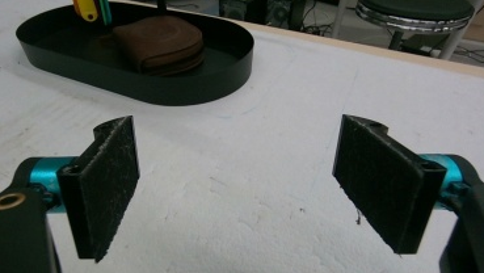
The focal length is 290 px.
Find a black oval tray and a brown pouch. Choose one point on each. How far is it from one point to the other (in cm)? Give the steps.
Black oval tray: pixel (106, 71), depth ~ 26.9 cm
Brown pouch: pixel (159, 41), depth ~ 30.3 cm
Offset across the image ~ 6.0 cm
Depth offset = 30.3 - 26.9 = 3.4 cm
Distance = sqrt(offset across the image**2 + depth offset**2) = sqrt(6.0**2 + 3.4**2) = 6.9 cm
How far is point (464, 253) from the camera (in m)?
0.06
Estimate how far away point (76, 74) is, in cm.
29.5
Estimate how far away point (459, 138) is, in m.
0.23
